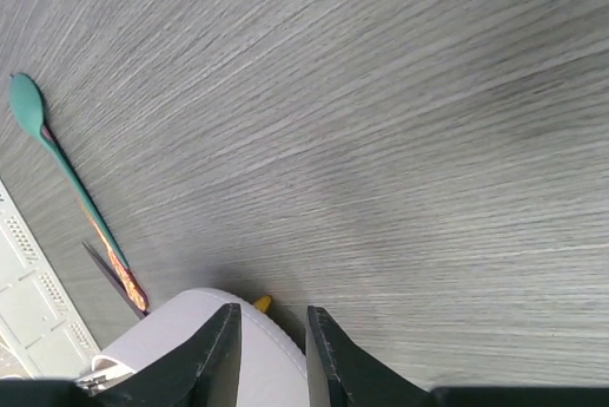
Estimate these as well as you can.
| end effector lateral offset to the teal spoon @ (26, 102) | 7.6 inches left |
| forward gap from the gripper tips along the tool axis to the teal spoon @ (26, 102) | 9.1 inches |
